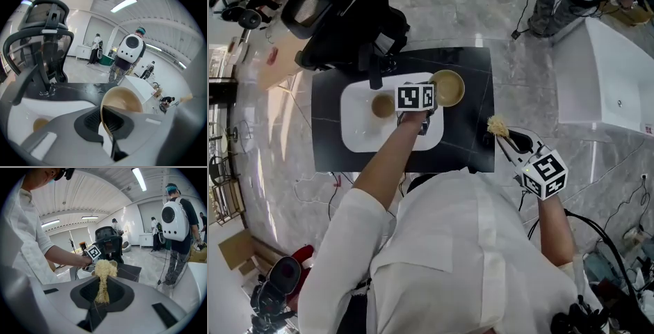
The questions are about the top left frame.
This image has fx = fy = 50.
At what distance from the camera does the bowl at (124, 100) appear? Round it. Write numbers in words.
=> Fourteen centimetres
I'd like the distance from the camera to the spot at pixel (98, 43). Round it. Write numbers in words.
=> One hundred ninety-seven centimetres
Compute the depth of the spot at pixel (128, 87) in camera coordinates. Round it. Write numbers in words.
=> Ninety-six centimetres
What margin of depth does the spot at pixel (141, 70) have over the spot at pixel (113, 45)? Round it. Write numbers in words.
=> Forty-nine centimetres
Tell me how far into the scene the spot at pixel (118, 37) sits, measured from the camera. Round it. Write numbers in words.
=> Two hundred seventy-three centimetres
